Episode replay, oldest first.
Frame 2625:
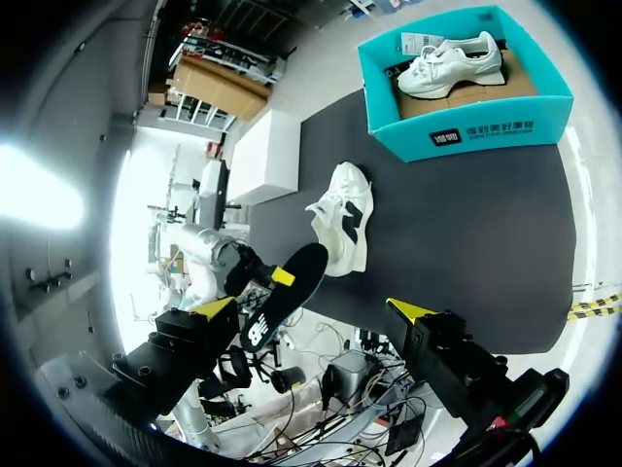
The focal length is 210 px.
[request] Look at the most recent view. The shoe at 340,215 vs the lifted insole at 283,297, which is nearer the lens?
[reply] The lifted insole.
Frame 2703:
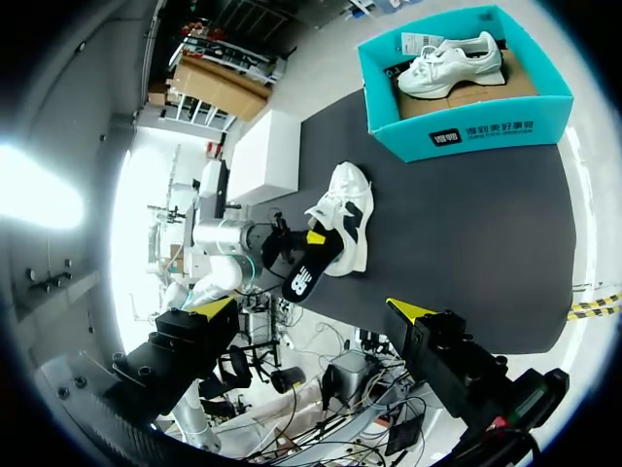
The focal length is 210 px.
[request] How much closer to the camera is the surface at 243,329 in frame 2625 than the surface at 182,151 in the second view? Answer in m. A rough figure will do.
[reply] 3.49 m.
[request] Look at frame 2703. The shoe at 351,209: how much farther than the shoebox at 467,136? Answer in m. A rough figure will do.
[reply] 0.21 m.
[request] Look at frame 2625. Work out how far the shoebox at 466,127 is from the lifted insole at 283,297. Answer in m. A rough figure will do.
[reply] 0.45 m.
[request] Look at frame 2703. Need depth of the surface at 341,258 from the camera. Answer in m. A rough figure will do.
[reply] 0.46 m.
